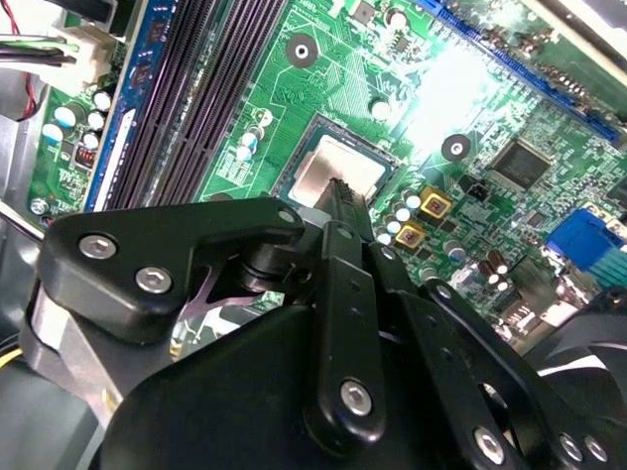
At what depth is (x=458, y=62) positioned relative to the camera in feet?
0.487

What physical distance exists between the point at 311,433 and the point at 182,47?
0.136m

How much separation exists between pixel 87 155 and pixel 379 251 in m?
0.125

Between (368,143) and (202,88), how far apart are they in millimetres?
69

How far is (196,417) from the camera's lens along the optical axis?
56mm

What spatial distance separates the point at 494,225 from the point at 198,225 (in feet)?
0.479

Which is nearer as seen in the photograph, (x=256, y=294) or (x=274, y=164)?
(x=256, y=294)

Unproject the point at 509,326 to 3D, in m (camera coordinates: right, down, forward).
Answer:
(0.107, 0.050, 0.214)

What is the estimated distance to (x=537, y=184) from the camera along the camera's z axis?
0.571ft

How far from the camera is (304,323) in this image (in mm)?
84

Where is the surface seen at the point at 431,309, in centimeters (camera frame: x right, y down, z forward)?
(3.0, 1.9, 10.2)

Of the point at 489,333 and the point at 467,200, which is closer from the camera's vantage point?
the point at 489,333

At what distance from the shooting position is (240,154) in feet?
0.523

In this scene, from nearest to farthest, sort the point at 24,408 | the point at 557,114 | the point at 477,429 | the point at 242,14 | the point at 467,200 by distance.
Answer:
1. the point at 477,429
2. the point at 242,14
3. the point at 557,114
4. the point at 467,200
5. the point at 24,408

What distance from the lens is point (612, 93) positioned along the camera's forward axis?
97mm

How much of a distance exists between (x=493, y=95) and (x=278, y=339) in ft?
0.438

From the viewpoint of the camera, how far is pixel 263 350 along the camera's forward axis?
0.240 feet

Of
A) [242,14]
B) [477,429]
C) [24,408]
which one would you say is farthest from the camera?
[24,408]

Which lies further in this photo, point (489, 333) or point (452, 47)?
point (452, 47)

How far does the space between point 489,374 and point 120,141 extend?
0.144m

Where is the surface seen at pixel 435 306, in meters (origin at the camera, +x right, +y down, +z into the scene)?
(0.032, 0.019, 0.104)

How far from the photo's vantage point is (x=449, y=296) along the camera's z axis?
0.122 m

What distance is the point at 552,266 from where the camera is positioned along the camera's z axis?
0.643 feet
